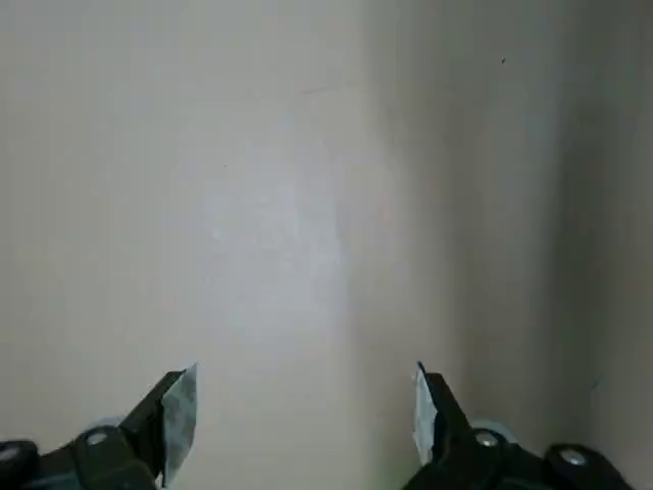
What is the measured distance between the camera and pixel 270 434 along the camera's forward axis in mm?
548

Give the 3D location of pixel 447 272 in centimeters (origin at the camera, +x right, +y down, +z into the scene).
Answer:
(13.6, 2.4, 45.1)

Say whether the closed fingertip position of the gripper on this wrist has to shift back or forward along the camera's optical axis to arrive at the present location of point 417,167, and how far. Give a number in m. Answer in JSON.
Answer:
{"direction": "forward", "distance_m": 0.262}

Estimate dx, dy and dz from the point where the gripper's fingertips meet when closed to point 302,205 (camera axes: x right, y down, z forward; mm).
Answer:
(-20, -100, 285)

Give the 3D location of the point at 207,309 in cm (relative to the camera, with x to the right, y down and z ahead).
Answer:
(-15.1, 7.4, 49.4)

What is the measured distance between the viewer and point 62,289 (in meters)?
0.502

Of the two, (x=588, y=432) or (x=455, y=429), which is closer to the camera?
(x=455, y=429)

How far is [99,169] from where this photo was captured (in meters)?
0.447

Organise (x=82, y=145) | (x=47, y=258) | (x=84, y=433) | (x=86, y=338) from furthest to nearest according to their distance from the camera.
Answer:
(x=86, y=338) > (x=47, y=258) > (x=82, y=145) > (x=84, y=433)

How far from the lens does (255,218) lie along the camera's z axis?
0.450m

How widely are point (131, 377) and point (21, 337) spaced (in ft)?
0.510

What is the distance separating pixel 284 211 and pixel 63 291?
0.310 meters

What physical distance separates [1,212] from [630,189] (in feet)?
2.331

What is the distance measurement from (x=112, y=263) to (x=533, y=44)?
519mm

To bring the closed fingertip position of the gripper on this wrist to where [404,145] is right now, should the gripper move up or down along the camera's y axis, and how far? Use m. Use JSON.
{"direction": "up", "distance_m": 0.160}

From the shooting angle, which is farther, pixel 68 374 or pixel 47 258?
pixel 68 374

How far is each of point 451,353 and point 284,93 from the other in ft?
1.169

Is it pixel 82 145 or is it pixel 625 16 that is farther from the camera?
pixel 82 145

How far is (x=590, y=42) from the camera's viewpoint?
368 millimetres

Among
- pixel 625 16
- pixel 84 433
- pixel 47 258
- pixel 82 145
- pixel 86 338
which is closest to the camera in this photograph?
pixel 84 433

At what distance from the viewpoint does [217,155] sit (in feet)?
1.414

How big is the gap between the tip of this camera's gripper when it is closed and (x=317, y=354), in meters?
0.354

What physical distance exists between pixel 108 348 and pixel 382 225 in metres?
0.396

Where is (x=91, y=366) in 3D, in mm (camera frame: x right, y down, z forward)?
(-324, 159, 537)

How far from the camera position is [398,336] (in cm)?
48.2

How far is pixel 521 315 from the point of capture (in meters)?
0.460

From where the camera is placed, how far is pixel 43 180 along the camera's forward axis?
0.456 m
